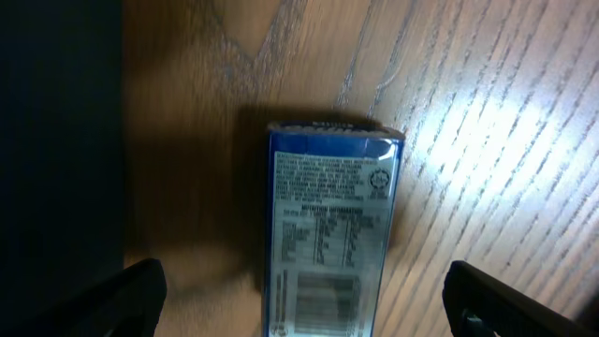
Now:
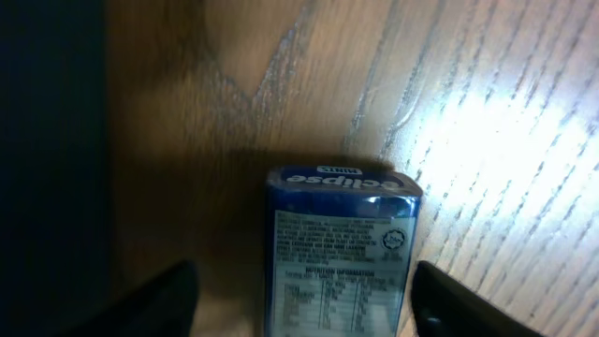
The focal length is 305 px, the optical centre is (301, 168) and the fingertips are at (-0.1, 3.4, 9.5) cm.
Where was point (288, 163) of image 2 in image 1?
[287, 118]
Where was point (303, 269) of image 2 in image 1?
[299, 207]
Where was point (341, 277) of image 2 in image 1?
[333, 215]
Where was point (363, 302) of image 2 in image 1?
[353, 239]
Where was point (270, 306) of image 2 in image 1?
[270, 243]
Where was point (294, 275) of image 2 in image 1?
[291, 213]
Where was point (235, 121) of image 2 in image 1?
[238, 80]
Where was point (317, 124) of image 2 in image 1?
[313, 84]
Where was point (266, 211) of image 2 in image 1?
[267, 153]
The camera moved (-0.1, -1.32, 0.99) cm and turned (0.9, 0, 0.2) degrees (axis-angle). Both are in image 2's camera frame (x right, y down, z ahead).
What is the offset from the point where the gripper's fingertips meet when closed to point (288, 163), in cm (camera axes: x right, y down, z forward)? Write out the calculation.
In image 1: (287, 118)
Lens distortion: small
Corrected for the turn = (287, 118) rotated by (-0.9, 0, -0.2) degrees = (287, 123)
Shift in y = 123 - 163 = -40 px
Pixels from centre = 123 - 168 = -45 px
Depth = (focal length × move down - pixels from centre × move ahead) / shift = (305 × (-1.32) - (-45) × 0.99) / (-40) = (-402.6 - (-44.55)) / (-40) = -358.05 / (-40) = 9.0 cm
Right of the camera = (x - centre x) × depth / focal length = (288 - 301) × 9.0 / 305 = -0.4 cm
Down from the camera = (y - centre y) × depth / focal length = (163 - 168) × 9.0 / 305 = -0.1 cm
From the fingertips = (right, down, depth) - fingertips = (-0.4, -0.1, 9.0) - (-0.1, 3.4, 9.5) = (-0.3, -3.5, -0.5) cm
Would the fingertips close on that exact spot? no
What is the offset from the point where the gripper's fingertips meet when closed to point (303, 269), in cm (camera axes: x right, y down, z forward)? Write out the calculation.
In image 1: (299, 207)
Lens distortion: small
Corrected for the turn = (299, 207) rotated by (-0.9, 0, -0.2) degrees = (299, 212)
Shift in y = 212 - 269 = -57 px
Pixels from centre = 212 - 168 = 44 px
Depth = (focal length × move down - pixels from centre × move ahead) / shift = (305 × (-1.32) - 44 × 0.99) / (-57) = (-402.6 - 43.56) / (-57) = -446.16 / (-57) = 7.8 cm
Right of the camera = (x - centre x) × depth / focal length = (303 - 301) × 7.8 / 305 = 0.1 cm
Down from the camera = (y - centre y) × depth / focal length = (269 - 168) × 7.8 / 305 = 2.6 cm
From the fingertips = (right, down, depth) - fingertips = (0.1, 2.6, 7.8) - (-0.1, 3.4, 9.5) = (0.2, -0.8, -1.7) cm
Would the fingertips close on that exact spot? maybe
